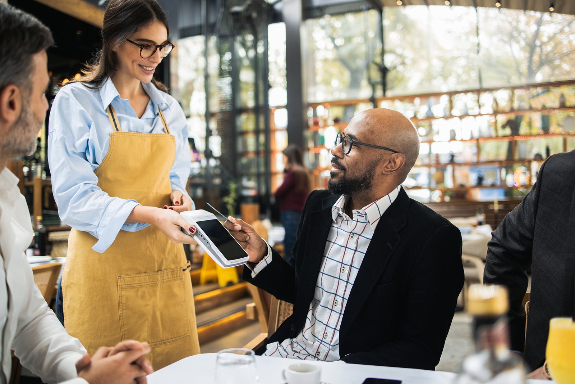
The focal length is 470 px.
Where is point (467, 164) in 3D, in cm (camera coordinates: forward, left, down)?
(927, -357, -55)

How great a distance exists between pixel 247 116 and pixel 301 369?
29.3ft

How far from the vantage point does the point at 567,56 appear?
8.99 m

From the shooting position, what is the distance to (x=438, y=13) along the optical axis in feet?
32.0

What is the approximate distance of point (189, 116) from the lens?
7.56m

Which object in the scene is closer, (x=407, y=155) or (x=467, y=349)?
(x=407, y=155)

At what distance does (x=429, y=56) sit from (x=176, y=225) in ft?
30.9

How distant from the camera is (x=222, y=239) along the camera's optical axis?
1.41 meters

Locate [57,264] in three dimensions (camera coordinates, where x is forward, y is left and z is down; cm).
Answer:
(301, 148, 47)

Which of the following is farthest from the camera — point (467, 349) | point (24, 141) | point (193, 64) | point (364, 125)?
point (193, 64)

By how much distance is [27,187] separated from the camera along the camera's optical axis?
404 cm

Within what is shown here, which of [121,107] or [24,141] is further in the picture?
[121,107]

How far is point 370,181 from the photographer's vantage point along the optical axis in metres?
1.88

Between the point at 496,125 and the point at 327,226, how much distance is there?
27.7 feet

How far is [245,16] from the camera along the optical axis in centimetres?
895

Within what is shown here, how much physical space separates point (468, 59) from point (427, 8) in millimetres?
1394

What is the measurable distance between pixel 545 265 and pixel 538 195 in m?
0.22

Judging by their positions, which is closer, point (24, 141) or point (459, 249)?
point (24, 141)

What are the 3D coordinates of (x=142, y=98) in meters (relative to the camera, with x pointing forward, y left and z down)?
(1.84, 0.57, -0.37)

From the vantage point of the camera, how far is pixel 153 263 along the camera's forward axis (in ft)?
5.46

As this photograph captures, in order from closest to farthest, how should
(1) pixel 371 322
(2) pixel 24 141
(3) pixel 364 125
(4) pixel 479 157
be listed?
(2) pixel 24 141
(1) pixel 371 322
(3) pixel 364 125
(4) pixel 479 157

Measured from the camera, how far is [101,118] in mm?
1631

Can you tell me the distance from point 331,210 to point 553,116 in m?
8.65
